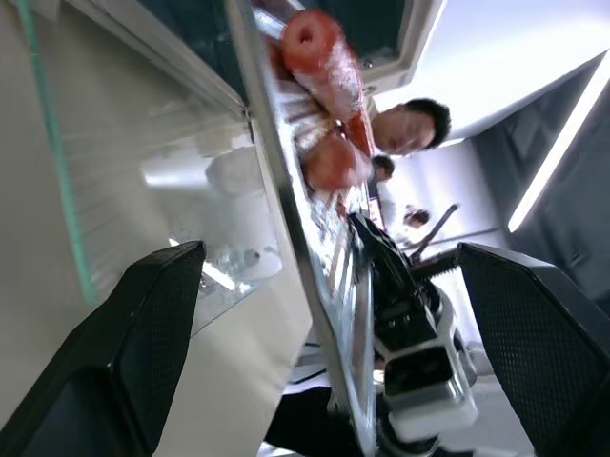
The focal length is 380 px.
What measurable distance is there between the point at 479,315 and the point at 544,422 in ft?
0.089

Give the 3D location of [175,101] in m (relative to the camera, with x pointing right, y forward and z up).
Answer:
(-0.078, 0.228, 0.079)

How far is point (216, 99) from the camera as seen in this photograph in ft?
0.951

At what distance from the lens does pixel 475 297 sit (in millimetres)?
92

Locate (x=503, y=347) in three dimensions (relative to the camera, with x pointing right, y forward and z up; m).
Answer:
(0.042, 0.078, -0.025)

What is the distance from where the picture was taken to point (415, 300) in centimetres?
24.1

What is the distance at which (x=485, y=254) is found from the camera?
8.9cm

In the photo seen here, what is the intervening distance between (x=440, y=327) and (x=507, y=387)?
6.75 inches

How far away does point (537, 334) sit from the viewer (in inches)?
2.69

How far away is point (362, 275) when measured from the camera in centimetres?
21.0

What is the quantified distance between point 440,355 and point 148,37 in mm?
245

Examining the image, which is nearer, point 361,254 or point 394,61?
point 361,254

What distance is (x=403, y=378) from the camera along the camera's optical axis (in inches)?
8.84

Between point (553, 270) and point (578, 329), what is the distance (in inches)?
0.65

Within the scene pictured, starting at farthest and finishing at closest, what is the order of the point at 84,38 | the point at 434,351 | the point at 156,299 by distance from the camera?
the point at 434,351, the point at 84,38, the point at 156,299

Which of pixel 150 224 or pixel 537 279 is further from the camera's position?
pixel 150 224

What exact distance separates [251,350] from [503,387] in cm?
20.2

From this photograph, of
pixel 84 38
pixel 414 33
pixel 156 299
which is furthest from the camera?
pixel 414 33

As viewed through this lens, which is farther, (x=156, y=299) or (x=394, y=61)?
(x=394, y=61)

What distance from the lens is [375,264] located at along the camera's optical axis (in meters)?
0.240

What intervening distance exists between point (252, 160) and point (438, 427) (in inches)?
9.75

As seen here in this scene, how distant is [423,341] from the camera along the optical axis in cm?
23.5

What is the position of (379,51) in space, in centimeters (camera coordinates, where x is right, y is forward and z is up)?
(6.5, 32.4, 15.5)
